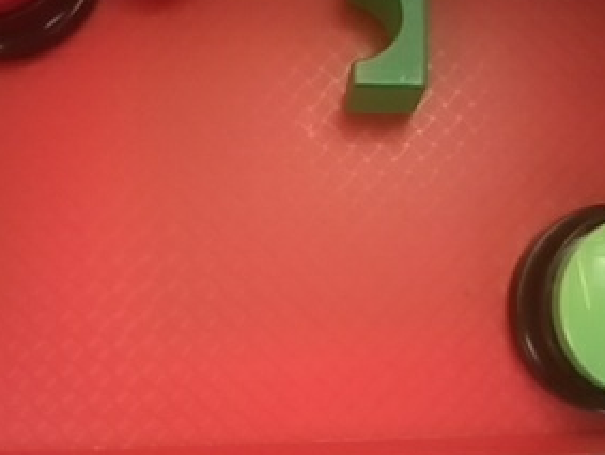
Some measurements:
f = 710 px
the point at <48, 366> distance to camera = 301 mm.
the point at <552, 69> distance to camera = 333 mm.
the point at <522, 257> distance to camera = 313 mm.
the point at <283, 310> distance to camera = 308 mm.
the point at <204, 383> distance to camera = 301 mm.
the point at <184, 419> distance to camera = 297 mm.
